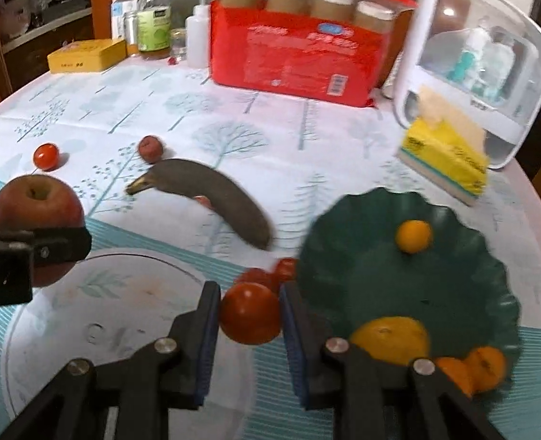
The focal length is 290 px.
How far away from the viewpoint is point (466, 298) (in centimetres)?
23.0

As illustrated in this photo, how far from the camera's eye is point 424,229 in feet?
0.812

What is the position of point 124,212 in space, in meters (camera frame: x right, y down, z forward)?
(-0.139, -0.007, 0.254)

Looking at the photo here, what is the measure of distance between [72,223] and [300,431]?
0.187 meters

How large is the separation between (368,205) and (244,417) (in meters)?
0.214

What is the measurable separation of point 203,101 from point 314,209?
0.836ft

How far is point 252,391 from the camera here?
17.2cm

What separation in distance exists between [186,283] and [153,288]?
0.027 meters

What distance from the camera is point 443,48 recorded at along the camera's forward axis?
15.86 inches

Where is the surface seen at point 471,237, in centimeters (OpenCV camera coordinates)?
(22.1, 2.0, 26.4)

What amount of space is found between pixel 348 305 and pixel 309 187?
13.9cm

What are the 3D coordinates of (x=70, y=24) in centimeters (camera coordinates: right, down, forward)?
(-107.5, -107.8, 104.2)

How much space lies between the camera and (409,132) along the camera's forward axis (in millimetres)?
348

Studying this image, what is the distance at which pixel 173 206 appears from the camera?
0.267 m

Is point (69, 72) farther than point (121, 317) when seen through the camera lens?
Yes

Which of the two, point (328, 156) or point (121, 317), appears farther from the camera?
point (328, 156)

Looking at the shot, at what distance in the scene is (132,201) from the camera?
0.264m

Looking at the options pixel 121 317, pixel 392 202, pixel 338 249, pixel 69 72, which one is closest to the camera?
pixel 121 317

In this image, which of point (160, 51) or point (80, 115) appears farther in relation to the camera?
point (160, 51)

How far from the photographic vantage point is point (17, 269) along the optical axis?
0.064 metres

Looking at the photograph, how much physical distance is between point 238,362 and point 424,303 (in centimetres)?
16.4

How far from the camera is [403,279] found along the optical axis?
0.239 metres

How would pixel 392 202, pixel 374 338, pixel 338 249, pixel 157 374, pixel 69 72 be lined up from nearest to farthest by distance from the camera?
pixel 157 374, pixel 374 338, pixel 338 249, pixel 392 202, pixel 69 72
